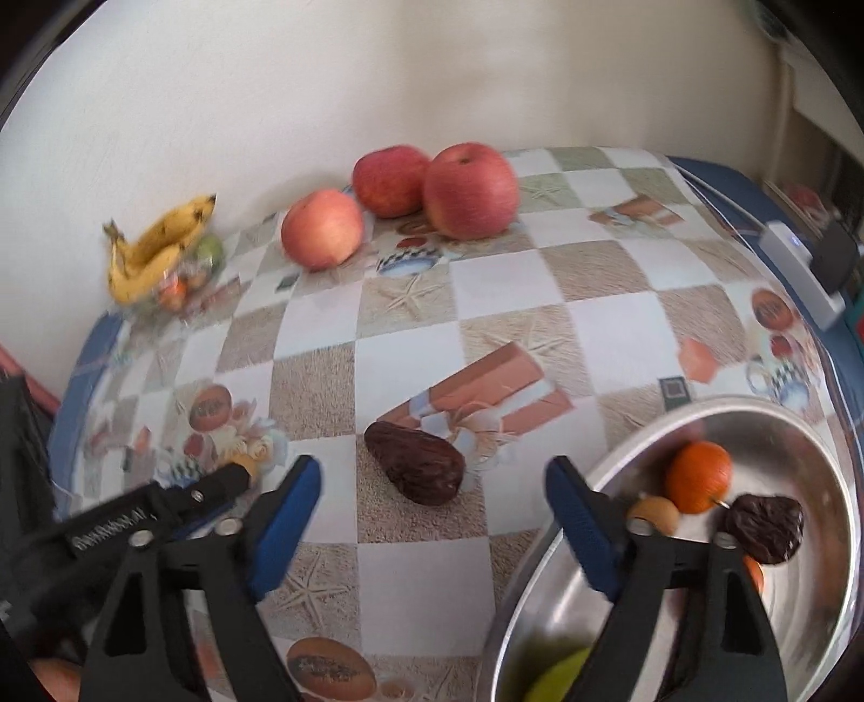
How wide is the dark wrinkled date at (414, 470), so I know how far to open the claw? Report lengths in metres. -> Somewhere near 0.030 metres.
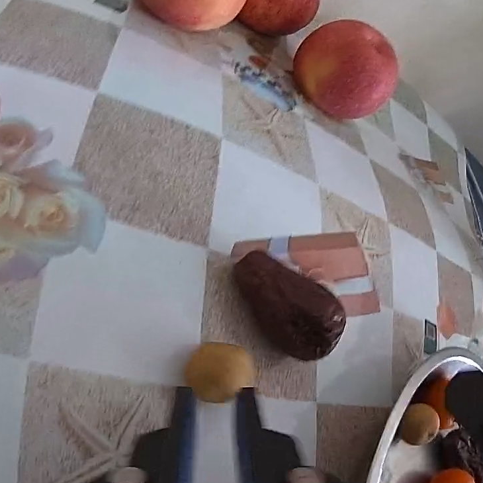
How wide is the small yellow-brown fruit at (220, 380), so I know how far to open the claw? Report lengths in metres. -> Somewhere near 0.028 metres.
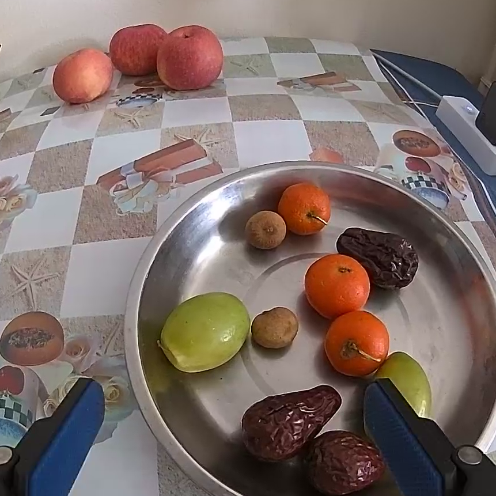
How wide is the green oval fruit at (205, 330), so I know how far to open the claw? Report lengths in metres. -> Somewhere near 0.049 metres.
